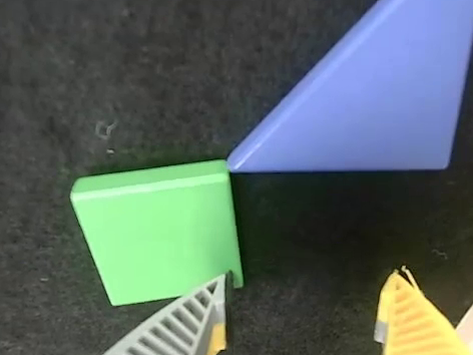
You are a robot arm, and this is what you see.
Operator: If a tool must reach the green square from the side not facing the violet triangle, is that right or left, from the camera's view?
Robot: left
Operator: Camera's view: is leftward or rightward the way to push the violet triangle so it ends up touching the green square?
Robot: leftward
